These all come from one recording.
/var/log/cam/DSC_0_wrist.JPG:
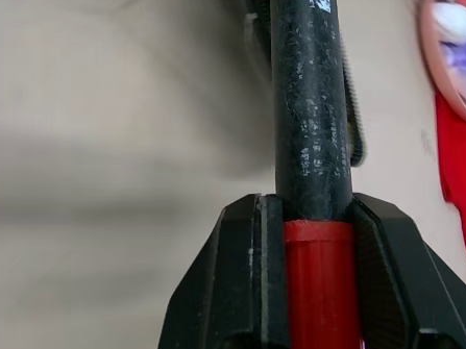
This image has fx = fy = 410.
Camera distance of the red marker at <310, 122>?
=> 9.3 cm
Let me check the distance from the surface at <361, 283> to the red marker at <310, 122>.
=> 3.7 cm
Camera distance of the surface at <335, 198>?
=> 8.7 cm
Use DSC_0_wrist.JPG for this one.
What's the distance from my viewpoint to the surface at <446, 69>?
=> 47.6 cm
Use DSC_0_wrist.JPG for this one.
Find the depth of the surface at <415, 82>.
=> 48.9 cm
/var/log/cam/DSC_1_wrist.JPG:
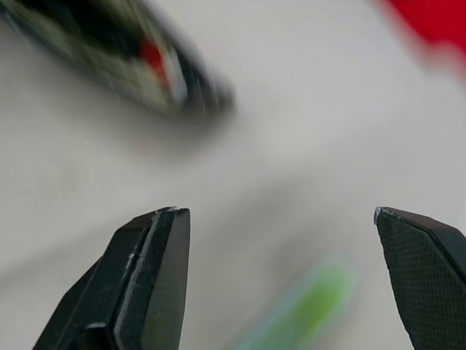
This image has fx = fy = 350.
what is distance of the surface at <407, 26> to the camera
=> 40.0 cm
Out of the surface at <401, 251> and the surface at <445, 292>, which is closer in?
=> the surface at <445, 292>
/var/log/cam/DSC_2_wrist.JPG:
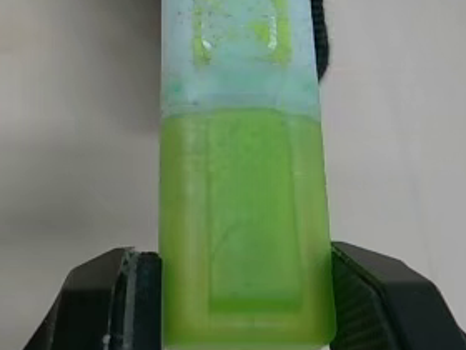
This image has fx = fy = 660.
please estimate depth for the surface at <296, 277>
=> 9.1 cm
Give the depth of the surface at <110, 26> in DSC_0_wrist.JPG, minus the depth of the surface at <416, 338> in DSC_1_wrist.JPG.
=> 13.2 cm
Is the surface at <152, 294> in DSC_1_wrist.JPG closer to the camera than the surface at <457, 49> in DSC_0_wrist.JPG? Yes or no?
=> yes
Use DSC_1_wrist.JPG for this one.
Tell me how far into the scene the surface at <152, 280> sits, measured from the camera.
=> 6.4 cm
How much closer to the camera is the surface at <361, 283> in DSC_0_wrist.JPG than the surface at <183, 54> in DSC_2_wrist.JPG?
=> 2.3 cm
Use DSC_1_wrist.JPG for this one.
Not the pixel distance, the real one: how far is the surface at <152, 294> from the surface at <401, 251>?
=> 6.2 cm
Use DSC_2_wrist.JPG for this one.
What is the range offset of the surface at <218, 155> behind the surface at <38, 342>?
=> 2.7 cm
